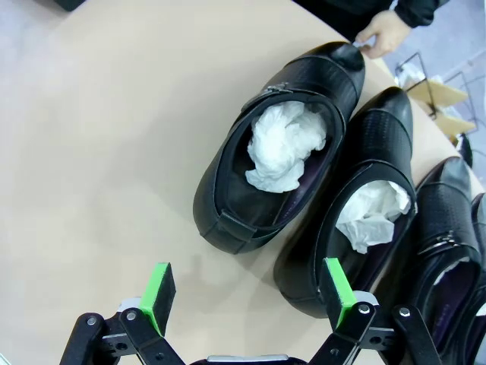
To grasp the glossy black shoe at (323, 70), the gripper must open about 8 cm.
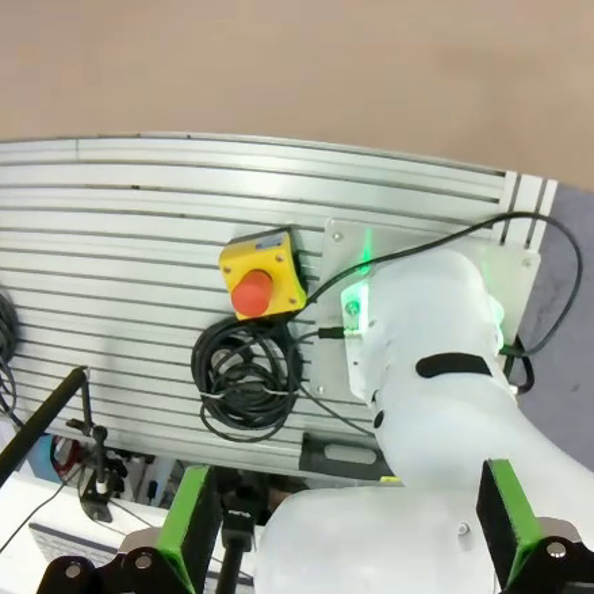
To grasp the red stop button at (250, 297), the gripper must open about 5 cm.
